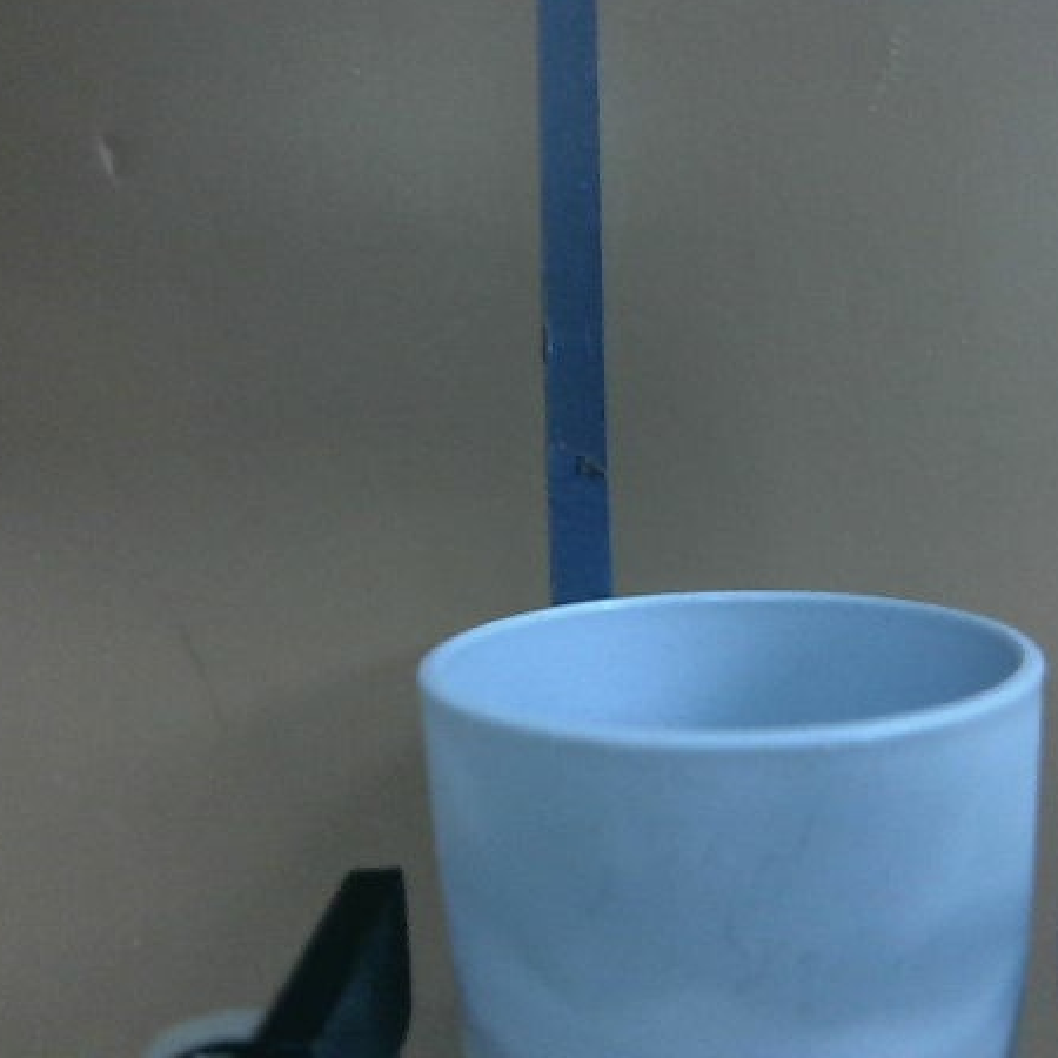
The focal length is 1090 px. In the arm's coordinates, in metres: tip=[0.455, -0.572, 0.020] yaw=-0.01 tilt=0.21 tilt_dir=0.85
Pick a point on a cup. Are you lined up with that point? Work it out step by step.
Cup: at (732, 817)
Where the gripper would land: (728, 890)
Gap right in the image ~ -0.009 m
Gap up in the image ~ 0.024 m
Image right, in the arm's axes = (cos(yaw), sin(yaw)) = (cos(-0.01), sin(-0.01)) = (1.000, -0.010)
Image up, in the arm's axes = (-sin(yaw), cos(yaw)) = (0.010, 1.000)
Move = gap right * image right + gap up * image up = -0.009 * (1.000, -0.010) + 0.024 * (0.010, 1.000) = (-0.009, 0.024) m
New position = tip + move = (0.455, -0.572) + (-0.009, 0.024) = (0.446, -0.548) m
Length of the move = sqrt((-0.009)**2 + 0.024**2) = 0.026 m
Lined up (within 0.02 m)? 0.026 >= 0.02, so no
